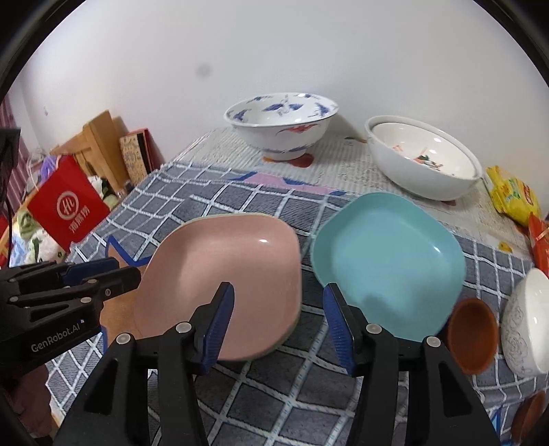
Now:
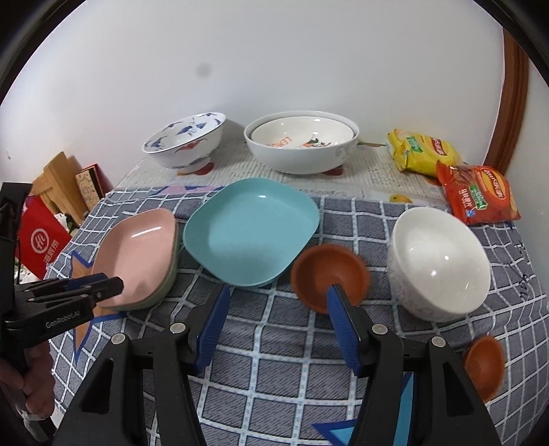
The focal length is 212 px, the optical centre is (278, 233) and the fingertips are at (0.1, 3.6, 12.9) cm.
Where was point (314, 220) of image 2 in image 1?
[458, 263]
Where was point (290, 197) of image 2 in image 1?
[428, 227]
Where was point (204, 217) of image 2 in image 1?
[333, 232]
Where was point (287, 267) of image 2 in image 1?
[443, 321]
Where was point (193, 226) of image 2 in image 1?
[321, 244]
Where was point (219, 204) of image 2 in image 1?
[350, 219]
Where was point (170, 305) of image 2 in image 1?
[292, 360]
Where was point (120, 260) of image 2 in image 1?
[189, 267]
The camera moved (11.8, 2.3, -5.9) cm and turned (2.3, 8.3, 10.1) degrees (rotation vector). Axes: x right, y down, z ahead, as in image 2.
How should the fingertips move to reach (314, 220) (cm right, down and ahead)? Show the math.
In image 1: (458, 263)
Lens distortion: too large to triangulate
Depth by eye ≈ 23.4 cm
Right of the camera = (x - centre x) * depth / focal length = (314 - 278) * 23.4 / 212 = 4.0 cm
Down from the camera = (y - centre y) * depth / focal length = (220 - 233) * 23.4 / 212 = -1.4 cm
Offset = (right, down, depth) - fingertips = (4.0, -1.4, 23.4) - (0.1, 3.6, 12.9) = (3.9, -5.0, 10.5) cm
Between the fingers? no
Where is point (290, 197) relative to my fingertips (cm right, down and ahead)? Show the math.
In image 1: (428, 227)
Lens distortion: too large to triangulate
Depth by eye ≈ 26.6 cm
Right of the camera = (x - centre x) * depth / focal length = (290 - 278) * 26.6 / 212 = 1.5 cm
Down from the camera = (y - centre y) * depth / focal length = (197 - 233) * 26.6 / 212 = -4.5 cm
Offset = (right, down, depth) - fingertips = (1.5, -4.5, 26.6) - (0.1, 3.6, 12.9) = (1.4, -8.1, 13.7) cm
Between the fingers? no
